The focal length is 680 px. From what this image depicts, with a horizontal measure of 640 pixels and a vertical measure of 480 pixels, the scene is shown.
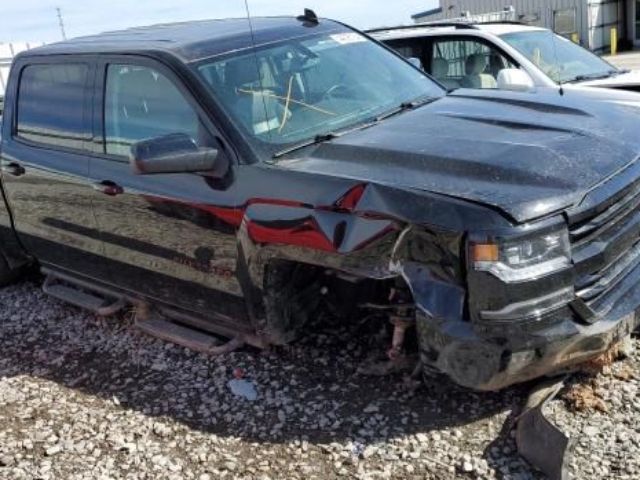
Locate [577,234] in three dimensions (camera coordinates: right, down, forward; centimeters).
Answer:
(106, -2, 282)

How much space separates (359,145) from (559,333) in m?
1.25

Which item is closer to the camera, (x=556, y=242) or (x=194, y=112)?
(x=556, y=242)

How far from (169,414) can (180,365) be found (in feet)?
1.73

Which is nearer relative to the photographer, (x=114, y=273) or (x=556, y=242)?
(x=556, y=242)

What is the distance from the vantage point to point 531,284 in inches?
107

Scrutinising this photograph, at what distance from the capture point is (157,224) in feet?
12.4

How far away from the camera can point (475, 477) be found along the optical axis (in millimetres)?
2915

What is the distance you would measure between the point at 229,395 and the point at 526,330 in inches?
68.1

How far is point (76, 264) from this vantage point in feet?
15.0

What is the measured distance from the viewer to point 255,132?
345 cm

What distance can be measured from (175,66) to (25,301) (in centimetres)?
284

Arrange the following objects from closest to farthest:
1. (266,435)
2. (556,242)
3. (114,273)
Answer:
(556,242), (266,435), (114,273)

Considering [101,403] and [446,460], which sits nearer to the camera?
[446,460]

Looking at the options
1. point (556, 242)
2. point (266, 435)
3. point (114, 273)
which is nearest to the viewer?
point (556, 242)

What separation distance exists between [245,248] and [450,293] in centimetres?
109

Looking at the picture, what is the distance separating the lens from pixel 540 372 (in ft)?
9.62

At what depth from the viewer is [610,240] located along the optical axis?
3015 millimetres

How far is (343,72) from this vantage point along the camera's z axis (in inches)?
163

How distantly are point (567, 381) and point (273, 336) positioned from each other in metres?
1.50

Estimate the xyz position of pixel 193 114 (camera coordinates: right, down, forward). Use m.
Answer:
(-0.67, -0.66, 3.56)

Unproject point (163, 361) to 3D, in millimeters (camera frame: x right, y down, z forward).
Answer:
(-979, 754, 4220)

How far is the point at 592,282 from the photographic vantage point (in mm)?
2952
